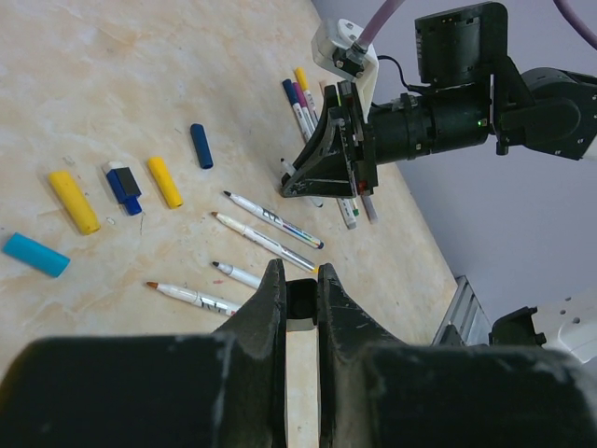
**Say whether the point at (352, 190) sits closer to the lens than the point at (405, 261) does.**
yes

**Which is at a greater distance from the camera, the point at (435, 227) or the point at (130, 16)?**
the point at (435, 227)

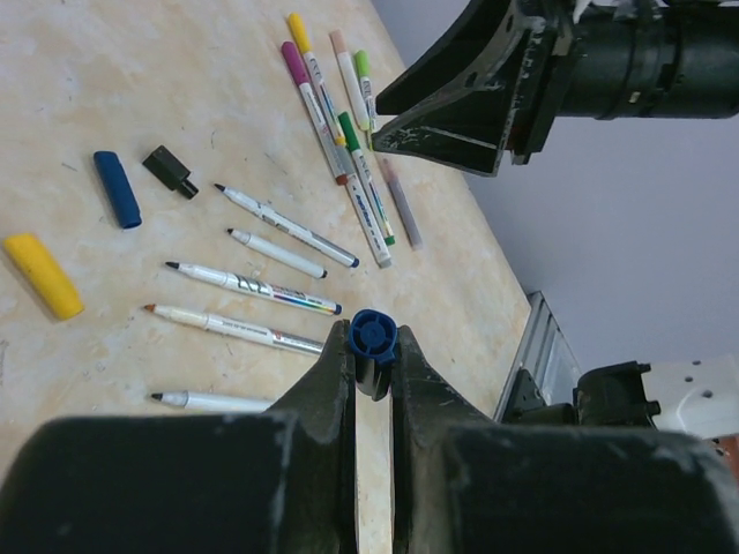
**Say whether the point at (537, 43) sits closer to the lens than the point at (692, 383) does.**
yes

**Which is at a greater distance from the camera, the point at (340, 533) or the point at (383, 49)?**
the point at (383, 49)

